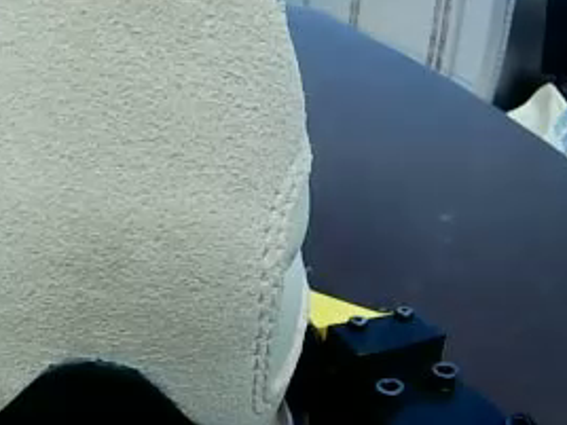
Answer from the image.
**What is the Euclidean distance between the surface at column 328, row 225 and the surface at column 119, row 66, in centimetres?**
Around 18.0 centimetres

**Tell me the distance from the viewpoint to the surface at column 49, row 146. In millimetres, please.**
Around 53 millimetres

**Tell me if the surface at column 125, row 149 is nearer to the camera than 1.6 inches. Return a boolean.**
False

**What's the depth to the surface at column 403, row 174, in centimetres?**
Around 29.2 centimetres

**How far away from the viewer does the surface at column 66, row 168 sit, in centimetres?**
Around 5.4 centimetres

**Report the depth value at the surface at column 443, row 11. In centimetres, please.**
Around 345.9 centimetres

